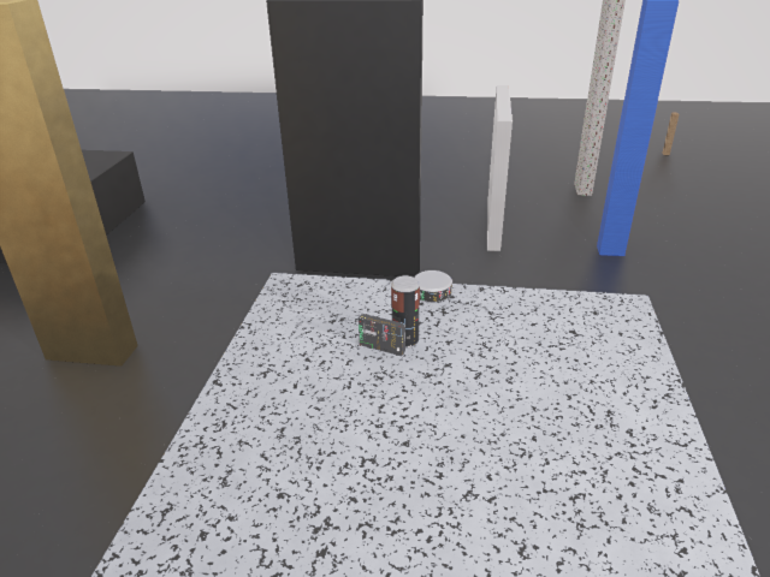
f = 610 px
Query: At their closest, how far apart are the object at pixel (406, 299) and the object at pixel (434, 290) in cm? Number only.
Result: 11
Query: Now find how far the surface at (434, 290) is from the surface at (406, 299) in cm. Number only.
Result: 19
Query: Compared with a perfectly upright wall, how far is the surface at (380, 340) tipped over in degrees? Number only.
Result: 0
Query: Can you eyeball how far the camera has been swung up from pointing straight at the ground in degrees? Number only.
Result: 58
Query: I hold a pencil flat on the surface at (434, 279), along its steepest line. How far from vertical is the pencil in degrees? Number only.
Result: 90
